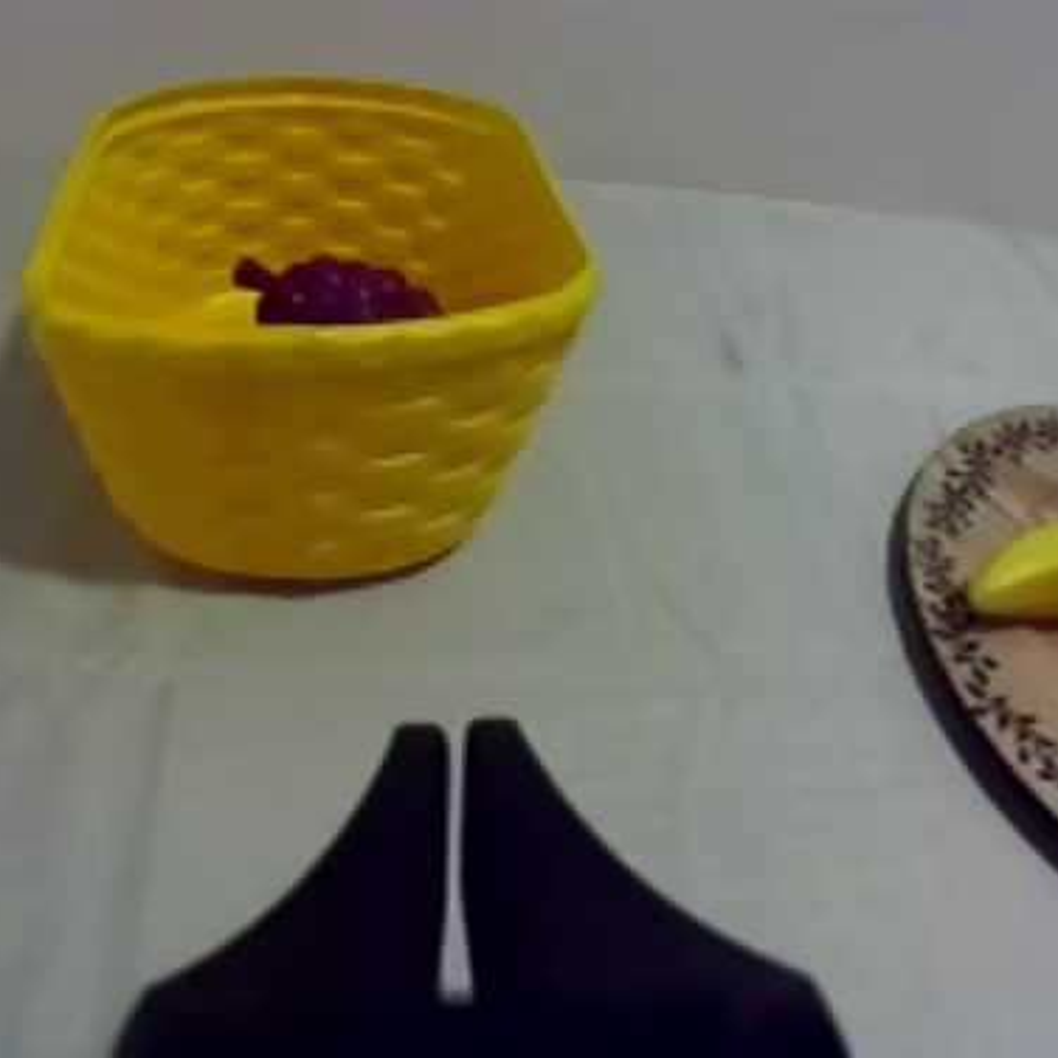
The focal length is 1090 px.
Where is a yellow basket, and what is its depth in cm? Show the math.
Pixel: (299, 445)
Edge pixels: (32, 329), (575, 329)
Span in the image = 575 - 32 = 543 px
Physical span ≈ 17.1 cm
Distance from the camera = focal length * physical span / span in the image = 1090 * 17.1 / 543 = 34.3 cm
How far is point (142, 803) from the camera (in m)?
0.323
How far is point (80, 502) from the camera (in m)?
0.422
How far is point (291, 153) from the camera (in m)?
0.498
